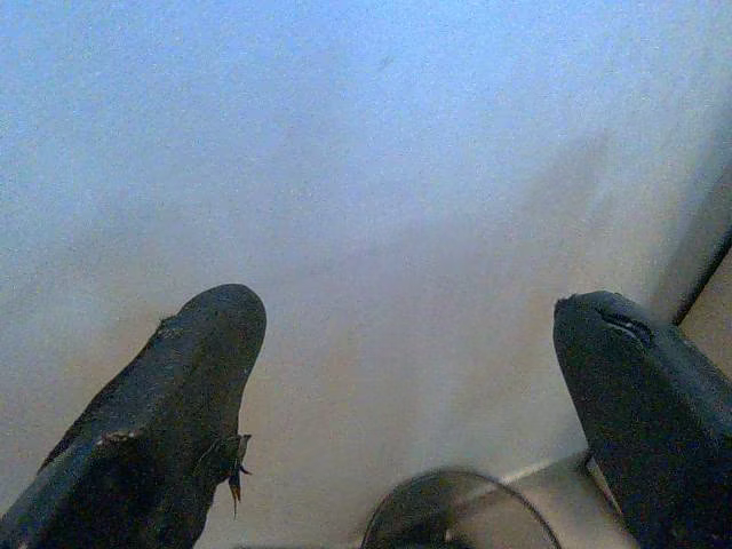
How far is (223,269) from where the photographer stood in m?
0.293

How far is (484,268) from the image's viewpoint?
40.2cm

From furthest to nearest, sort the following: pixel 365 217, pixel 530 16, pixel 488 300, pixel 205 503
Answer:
pixel 488 300 > pixel 365 217 > pixel 530 16 > pixel 205 503

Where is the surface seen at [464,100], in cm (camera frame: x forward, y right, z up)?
(28.3, 5.8, 10.6)

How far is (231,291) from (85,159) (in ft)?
0.578

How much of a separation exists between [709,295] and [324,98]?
0.574 metres

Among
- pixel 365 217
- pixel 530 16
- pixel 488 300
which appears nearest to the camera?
pixel 530 16

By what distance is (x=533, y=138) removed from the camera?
32.5cm

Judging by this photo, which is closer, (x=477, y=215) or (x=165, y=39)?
(x=165, y=39)

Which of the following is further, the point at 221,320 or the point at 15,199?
the point at 15,199

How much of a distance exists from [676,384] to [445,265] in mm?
314

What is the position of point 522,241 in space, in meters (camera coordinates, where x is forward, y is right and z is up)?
(0.397, 0.130, 0.027)

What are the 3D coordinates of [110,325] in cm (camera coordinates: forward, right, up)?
(28.9, -16.2, -3.2)

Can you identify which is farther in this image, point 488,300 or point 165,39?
point 488,300

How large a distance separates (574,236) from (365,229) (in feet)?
0.698

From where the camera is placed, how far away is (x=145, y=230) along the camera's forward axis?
0.256 metres

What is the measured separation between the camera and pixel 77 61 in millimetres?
195

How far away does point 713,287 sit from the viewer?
0.574 meters

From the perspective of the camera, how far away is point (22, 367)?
0.287 m

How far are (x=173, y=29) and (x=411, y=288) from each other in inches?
9.69

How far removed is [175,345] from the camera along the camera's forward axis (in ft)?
0.238

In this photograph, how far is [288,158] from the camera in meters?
0.261
